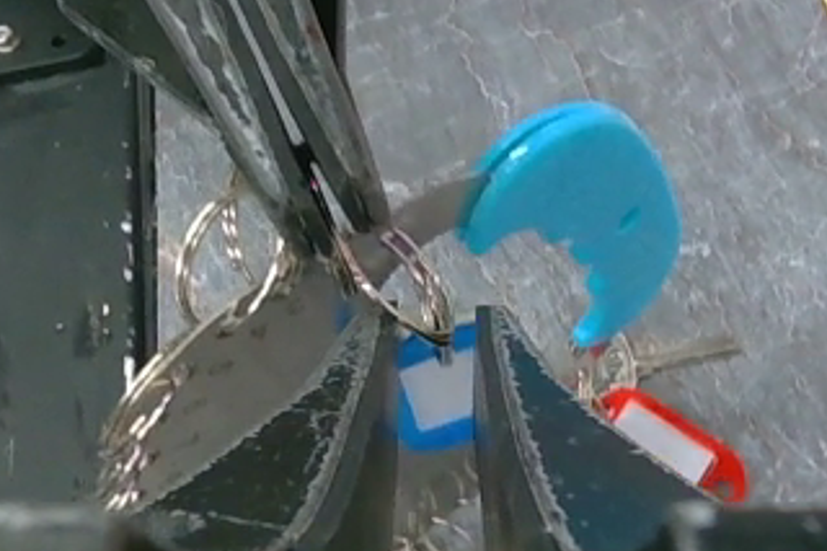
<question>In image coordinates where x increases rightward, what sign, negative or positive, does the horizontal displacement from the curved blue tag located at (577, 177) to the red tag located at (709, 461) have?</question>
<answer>positive</answer>
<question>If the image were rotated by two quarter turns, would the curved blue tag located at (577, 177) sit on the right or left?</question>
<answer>left</answer>
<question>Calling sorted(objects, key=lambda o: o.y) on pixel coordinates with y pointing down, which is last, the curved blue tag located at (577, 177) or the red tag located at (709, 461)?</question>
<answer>the red tag</answer>
